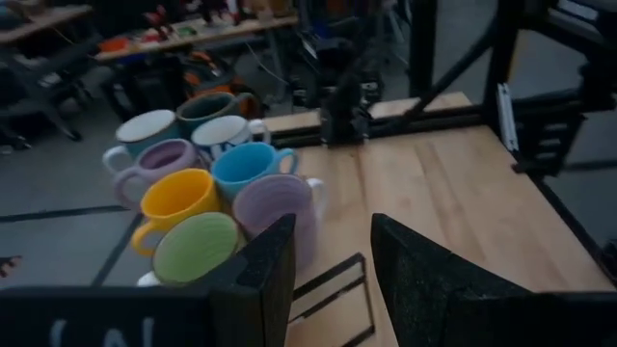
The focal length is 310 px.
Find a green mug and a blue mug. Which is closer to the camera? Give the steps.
Green mug: at (204, 240), depth ≈ 31.0 cm
Blue mug: at (252, 160), depth ≈ 43.6 cm
Comparison: 31.0 < 43.6
Answer: green mug
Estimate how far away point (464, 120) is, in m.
0.794
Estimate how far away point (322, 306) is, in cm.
34.8
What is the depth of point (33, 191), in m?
2.641
